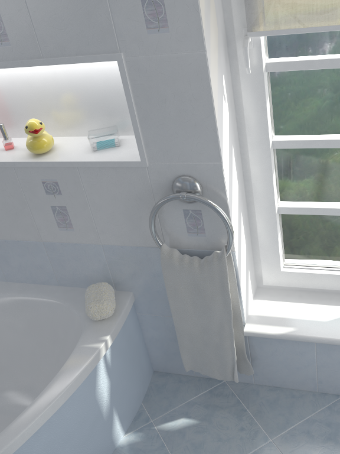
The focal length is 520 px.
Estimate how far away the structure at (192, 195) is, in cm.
171.0
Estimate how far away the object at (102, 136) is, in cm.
178.3
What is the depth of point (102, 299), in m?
1.893
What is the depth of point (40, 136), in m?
1.764
